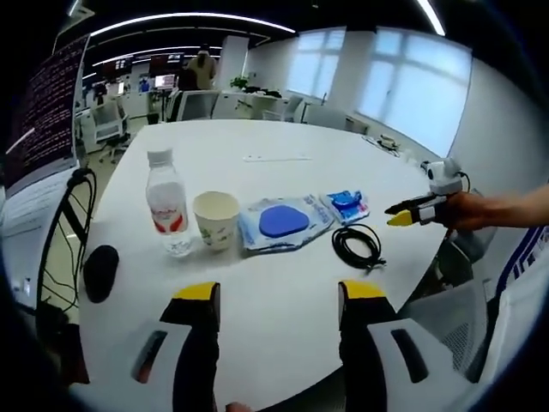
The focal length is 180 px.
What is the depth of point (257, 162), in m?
0.57
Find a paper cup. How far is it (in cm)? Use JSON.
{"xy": [216, 208], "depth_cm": 26.1}
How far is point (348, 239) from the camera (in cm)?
37.0
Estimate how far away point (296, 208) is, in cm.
39.9
